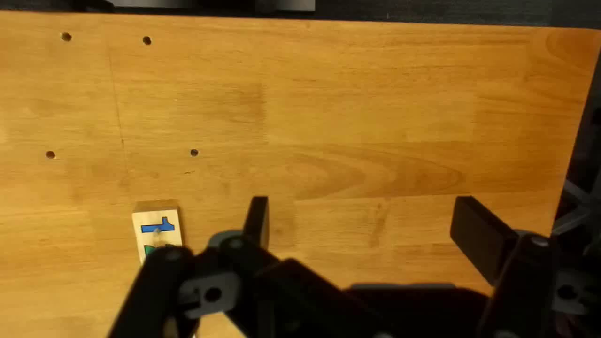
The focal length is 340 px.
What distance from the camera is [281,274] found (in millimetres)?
90

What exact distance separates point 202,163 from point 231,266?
1.096ft

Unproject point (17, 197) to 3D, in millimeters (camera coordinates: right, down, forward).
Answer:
(-334, 31, 406)

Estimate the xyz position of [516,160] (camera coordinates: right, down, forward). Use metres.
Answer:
(0.295, -0.014, 0.473)

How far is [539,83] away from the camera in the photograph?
0.44 metres

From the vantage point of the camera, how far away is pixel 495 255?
0.421 feet

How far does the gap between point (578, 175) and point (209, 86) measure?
1548 mm

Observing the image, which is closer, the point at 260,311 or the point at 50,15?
the point at 260,311

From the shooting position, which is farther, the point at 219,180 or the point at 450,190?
the point at 450,190

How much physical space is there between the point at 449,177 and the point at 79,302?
52.3 centimetres

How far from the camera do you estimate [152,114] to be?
0.40 metres

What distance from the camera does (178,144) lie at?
41.1 cm

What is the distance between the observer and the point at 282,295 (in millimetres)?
85

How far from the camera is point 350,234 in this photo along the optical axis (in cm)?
47.7

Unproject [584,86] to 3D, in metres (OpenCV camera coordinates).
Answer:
(0.371, -0.110, 0.452)

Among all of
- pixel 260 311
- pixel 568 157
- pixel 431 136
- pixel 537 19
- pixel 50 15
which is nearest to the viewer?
pixel 260 311

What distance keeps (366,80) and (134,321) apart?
38.2cm

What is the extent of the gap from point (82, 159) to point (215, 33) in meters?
0.21

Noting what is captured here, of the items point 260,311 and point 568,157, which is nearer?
point 260,311

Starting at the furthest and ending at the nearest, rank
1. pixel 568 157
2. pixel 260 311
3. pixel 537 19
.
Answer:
1. pixel 537 19
2. pixel 568 157
3. pixel 260 311

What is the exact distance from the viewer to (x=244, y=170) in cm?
43.1

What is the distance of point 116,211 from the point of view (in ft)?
1.40

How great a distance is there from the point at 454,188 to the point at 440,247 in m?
0.09
